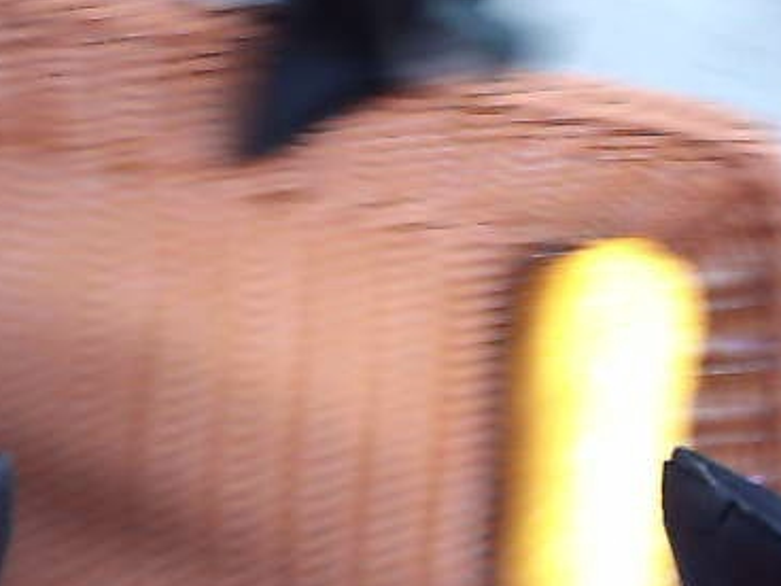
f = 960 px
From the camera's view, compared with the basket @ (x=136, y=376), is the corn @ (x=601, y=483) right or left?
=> right
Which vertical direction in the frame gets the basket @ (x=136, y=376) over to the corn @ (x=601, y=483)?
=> down
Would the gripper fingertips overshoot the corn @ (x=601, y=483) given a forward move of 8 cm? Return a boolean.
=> False
